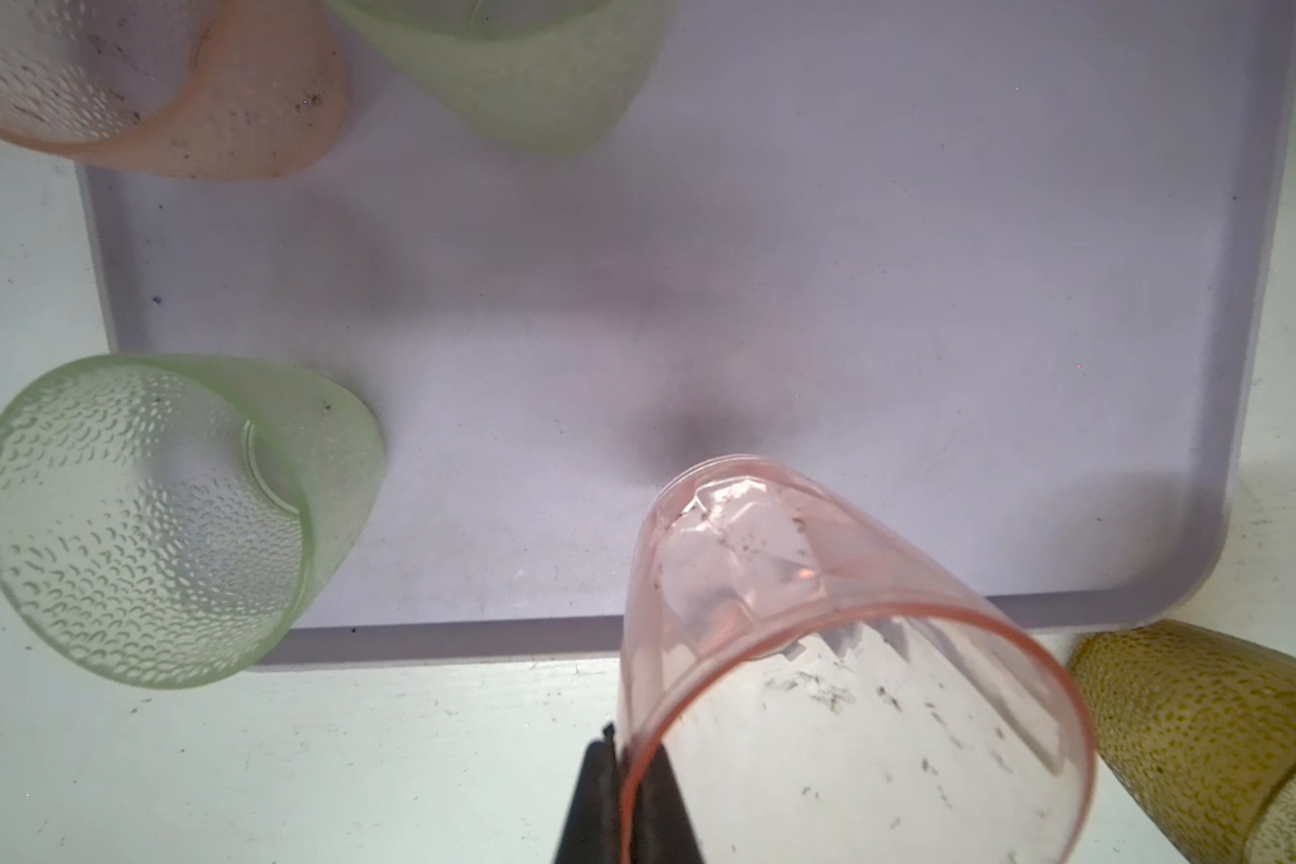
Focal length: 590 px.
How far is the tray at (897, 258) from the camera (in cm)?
19.4
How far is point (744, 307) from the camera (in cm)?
19.9
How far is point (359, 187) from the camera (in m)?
0.190
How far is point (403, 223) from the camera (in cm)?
19.2
